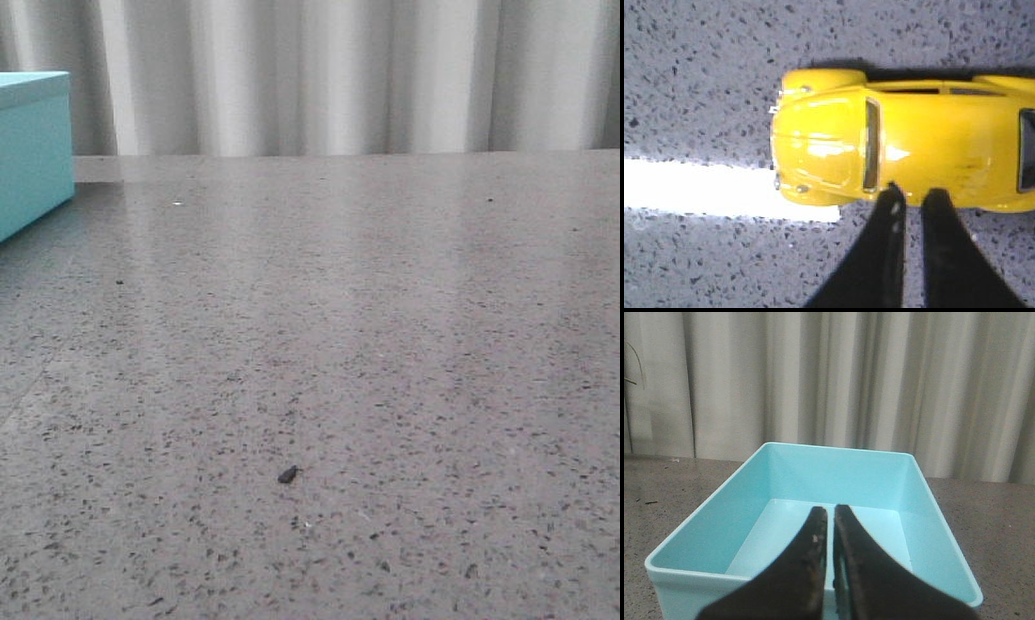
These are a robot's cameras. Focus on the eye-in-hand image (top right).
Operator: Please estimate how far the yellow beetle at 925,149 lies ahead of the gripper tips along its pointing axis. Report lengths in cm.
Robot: 4.5 cm
